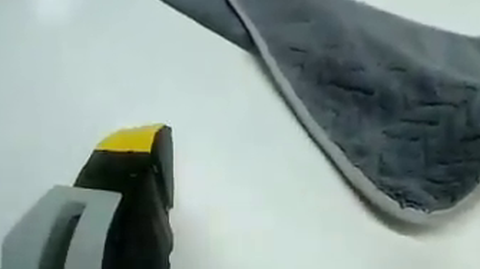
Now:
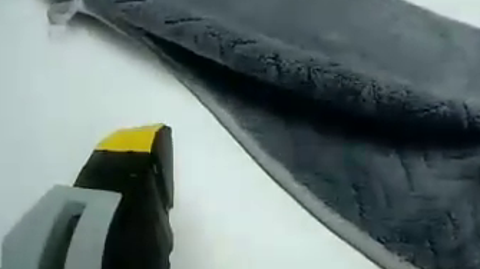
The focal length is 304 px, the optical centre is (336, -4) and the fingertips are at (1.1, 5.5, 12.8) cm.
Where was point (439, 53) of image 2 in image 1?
[407, 58]
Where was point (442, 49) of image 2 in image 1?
[410, 54]
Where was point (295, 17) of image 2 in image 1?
[274, 24]
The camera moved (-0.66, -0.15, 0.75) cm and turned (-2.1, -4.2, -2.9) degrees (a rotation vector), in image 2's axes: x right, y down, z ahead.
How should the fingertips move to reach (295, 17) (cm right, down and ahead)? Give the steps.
Match in image 1: (274, 24)
Lens distortion: small
Corrected for the turn = (274, 24) rotated by (2.1, 4.2, 2.9) degrees = (296, 10)
Parallax in y = 10 - 17 = -7 px, too small to triangulate
Depth ≈ 28.0 cm
Right of the camera = (x - centre x) × depth / focal length = (295 - 336) × 28.0 / 304 = -3.8 cm
Down from the camera = (y - centre y) × depth / focal length = (17 - (-4)) × 28.0 / 304 = 1.9 cm
Offset = (right, down, depth) - fingertips = (-3.8, 1.9, 28.0) - (1.1, 5.5, 12.8) = (-4.9, -3.6, 15.2) cm
Between the fingers? no
